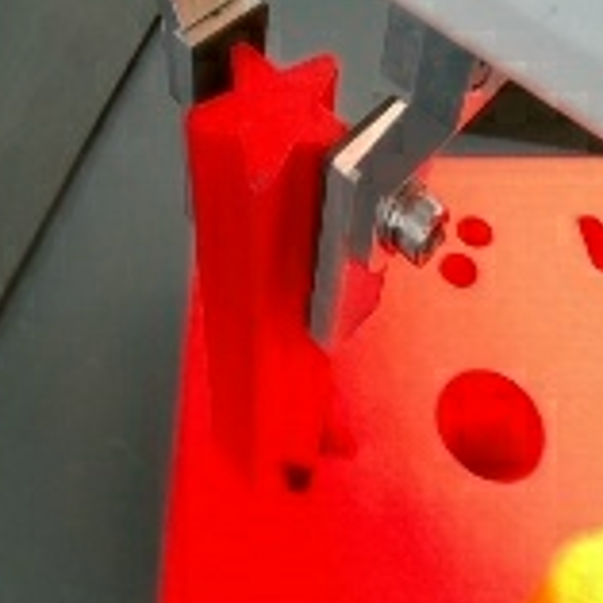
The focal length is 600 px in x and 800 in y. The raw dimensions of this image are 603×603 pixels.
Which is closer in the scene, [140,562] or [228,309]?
[228,309]

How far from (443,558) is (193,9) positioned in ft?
0.447

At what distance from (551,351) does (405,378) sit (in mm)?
56

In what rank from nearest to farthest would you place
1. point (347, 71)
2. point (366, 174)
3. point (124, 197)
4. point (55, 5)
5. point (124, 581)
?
point (366, 174)
point (124, 581)
point (124, 197)
point (55, 5)
point (347, 71)

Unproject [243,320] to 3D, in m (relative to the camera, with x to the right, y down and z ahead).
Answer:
(-0.013, 0.003, 0.136)

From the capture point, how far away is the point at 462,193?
27.8 cm

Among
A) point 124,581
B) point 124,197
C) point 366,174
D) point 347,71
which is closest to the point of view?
point 366,174

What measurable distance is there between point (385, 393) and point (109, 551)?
12.0cm

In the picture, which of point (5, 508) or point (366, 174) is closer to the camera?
point (366, 174)

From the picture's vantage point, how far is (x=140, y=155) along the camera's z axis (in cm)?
37.0

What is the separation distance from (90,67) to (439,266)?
25.2cm

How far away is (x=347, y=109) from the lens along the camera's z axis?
40.0 cm

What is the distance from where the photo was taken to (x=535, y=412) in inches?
8.54

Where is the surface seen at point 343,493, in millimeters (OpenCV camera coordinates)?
(14, 47, 195)

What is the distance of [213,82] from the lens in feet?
0.441

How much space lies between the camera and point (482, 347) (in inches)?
9.07

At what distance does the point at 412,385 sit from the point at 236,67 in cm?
12.0

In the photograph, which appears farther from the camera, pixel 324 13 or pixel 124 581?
pixel 324 13

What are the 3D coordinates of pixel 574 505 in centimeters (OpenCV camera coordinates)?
(8.6, 4.9, 19.7)

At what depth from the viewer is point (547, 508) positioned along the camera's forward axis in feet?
0.642

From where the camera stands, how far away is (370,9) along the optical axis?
0.473 meters

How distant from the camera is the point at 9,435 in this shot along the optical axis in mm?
258

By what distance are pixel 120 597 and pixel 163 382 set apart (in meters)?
0.081
